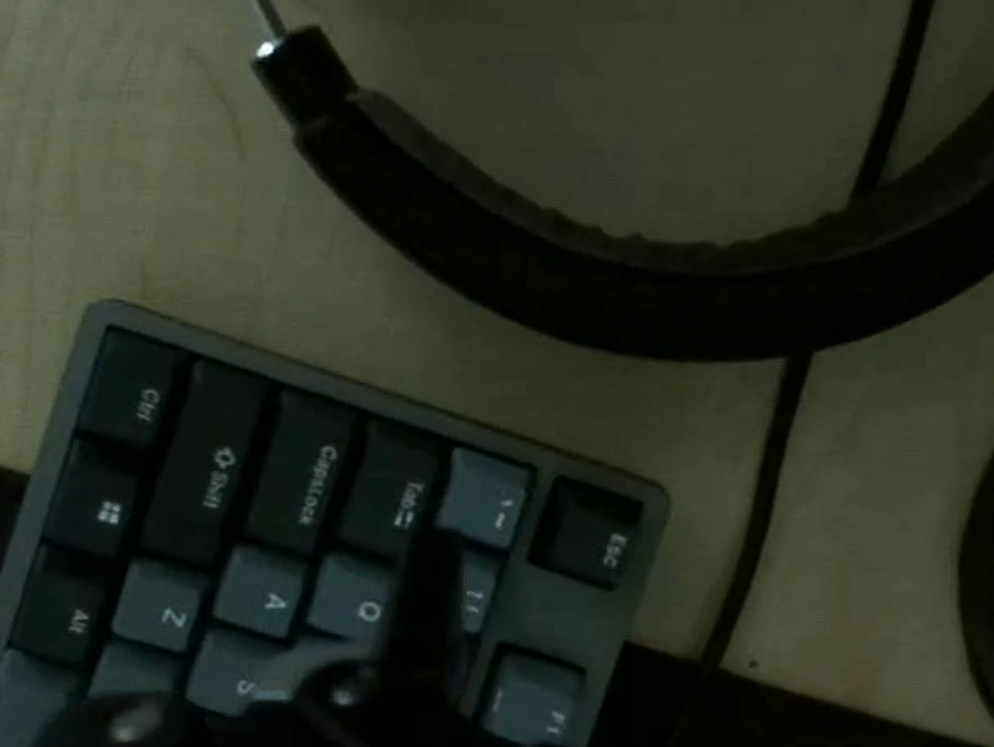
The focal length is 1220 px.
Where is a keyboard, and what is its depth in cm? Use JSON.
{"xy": [311, 458], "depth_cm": 25.2}
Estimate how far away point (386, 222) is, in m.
0.236
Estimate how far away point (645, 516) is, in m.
0.266
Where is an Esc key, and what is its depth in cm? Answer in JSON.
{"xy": [585, 528], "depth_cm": 26.1}
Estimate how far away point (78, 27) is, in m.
0.266
